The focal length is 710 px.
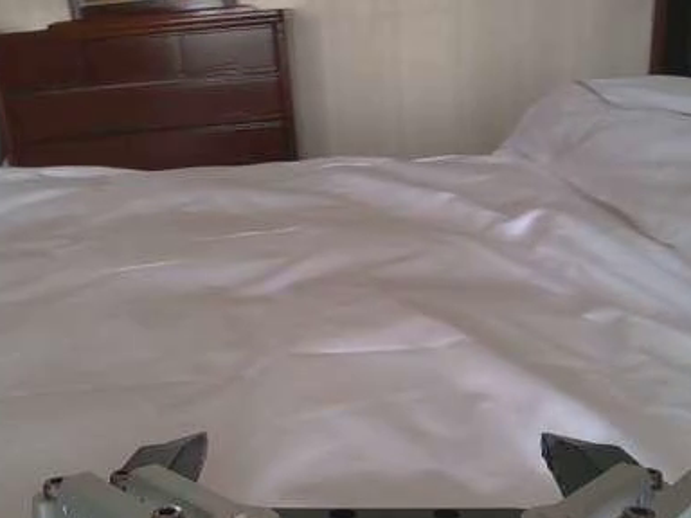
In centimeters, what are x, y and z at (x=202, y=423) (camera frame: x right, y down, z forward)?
(-9.9, 11.4, 48.3)

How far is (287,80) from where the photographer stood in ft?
8.921

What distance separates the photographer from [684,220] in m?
0.699

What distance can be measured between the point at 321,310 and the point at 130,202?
53.9 cm

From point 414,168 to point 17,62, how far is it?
2.059 meters

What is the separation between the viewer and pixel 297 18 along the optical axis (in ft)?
10.156

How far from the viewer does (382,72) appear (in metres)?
3.175

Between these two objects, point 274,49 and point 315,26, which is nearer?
point 274,49

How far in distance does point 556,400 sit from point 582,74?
117.93 inches

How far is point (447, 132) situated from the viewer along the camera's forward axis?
10.725 ft

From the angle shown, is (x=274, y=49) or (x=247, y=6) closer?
(x=274, y=49)

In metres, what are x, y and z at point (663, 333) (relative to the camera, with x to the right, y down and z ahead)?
(0.258, 0.061, 0.569)

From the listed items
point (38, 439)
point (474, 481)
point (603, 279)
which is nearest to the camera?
point (474, 481)

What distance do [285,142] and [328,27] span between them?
25.85 inches

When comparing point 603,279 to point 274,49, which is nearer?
point 603,279

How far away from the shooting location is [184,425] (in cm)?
48.3

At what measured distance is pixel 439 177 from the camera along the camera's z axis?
1159 mm

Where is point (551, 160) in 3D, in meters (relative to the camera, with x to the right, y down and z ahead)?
(0.333, -0.158, 1.147)

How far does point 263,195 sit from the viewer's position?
1068mm

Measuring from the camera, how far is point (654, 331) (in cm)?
57.0

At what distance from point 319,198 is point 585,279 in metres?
0.473

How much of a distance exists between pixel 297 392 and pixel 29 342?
0.920 ft

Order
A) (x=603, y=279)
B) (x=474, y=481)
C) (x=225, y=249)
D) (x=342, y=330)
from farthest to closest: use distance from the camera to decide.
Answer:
(x=225, y=249) > (x=603, y=279) > (x=342, y=330) > (x=474, y=481)
